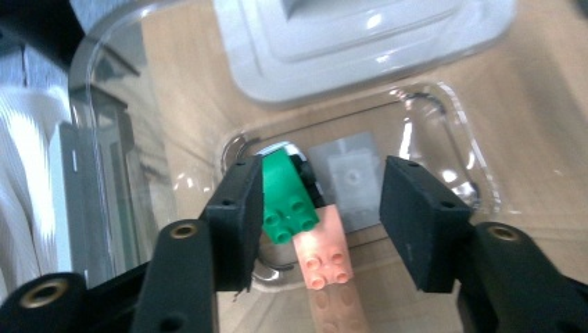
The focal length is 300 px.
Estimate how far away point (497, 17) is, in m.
0.25
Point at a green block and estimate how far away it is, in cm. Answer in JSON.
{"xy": [290, 218], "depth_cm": 18.0}
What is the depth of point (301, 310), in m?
0.21
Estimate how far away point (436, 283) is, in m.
0.08
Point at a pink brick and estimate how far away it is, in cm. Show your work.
Position in the image: (319, 243)
Endpoints: (297, 254), (346, 241)
Size in the image = sqrt((346 - 297)^2 + (254 - 241)^2) = 51 px
True size: about 3.3 cm
Depth = focal length * true size / size in the image = 300 * 3.3 / 51 = 19.4 cm
